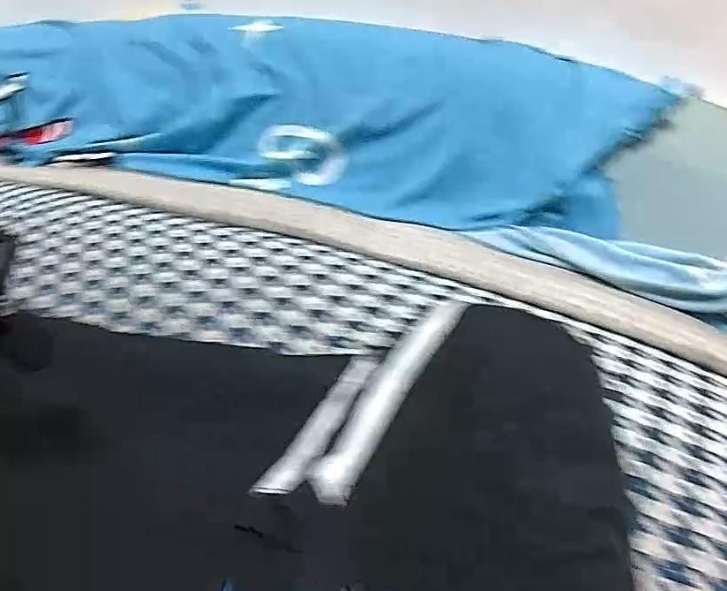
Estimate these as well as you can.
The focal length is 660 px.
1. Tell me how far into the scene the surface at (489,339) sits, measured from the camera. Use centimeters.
26.5 centimeters
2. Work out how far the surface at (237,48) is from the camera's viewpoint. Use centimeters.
55.1 centimeters
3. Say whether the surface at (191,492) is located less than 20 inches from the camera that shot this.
Yes
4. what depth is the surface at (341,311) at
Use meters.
0.390 meters
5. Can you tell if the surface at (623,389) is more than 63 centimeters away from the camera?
No
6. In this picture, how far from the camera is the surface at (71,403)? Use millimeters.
267 millimeters
